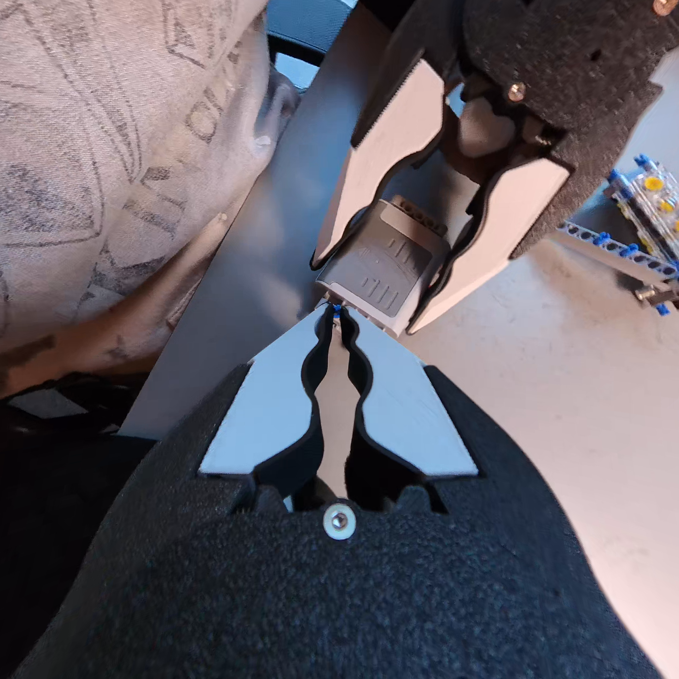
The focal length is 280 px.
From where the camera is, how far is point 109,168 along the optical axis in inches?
4.31

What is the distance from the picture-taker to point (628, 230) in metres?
0.222

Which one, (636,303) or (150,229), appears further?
(636,303)

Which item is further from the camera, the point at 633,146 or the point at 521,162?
the point at 633,146

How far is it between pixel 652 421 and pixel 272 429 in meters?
0.260

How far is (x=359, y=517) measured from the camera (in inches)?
2.08

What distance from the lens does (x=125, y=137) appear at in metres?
0.110

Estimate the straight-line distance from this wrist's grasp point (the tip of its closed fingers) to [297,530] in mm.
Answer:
113

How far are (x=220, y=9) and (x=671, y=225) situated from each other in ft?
0.895

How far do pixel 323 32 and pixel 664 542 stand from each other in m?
0.555

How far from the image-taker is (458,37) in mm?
109

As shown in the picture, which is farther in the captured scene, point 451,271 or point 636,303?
point 636,303

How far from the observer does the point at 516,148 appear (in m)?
0.135

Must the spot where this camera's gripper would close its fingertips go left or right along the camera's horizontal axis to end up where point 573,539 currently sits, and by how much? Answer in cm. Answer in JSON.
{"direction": "right", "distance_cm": 4.4}

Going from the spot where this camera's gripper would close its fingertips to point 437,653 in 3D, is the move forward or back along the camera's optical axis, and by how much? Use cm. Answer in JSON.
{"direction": "back", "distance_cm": 11.4}

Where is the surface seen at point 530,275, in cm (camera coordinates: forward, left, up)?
(20.4, -13.7, 4.6)

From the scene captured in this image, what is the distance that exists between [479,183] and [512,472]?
6.78 inches

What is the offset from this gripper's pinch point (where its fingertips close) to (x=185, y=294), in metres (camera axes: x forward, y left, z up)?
(0.029, 0.099, 0.014)

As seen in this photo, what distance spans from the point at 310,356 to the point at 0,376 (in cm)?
19.8

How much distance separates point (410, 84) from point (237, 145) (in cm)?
10.3

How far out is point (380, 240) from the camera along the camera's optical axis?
162 millimetres

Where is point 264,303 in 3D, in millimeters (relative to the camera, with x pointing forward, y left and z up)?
(181, 48, 23)

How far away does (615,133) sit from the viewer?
0.111 m

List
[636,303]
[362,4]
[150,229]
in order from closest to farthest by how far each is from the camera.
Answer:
[150,229]
[636,303]
[362,4]

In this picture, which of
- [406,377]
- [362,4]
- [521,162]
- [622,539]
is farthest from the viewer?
[362,4]

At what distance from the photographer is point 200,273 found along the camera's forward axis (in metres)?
0.184

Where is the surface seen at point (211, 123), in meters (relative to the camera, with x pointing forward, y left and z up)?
(0.159, 0.071, 0.120)
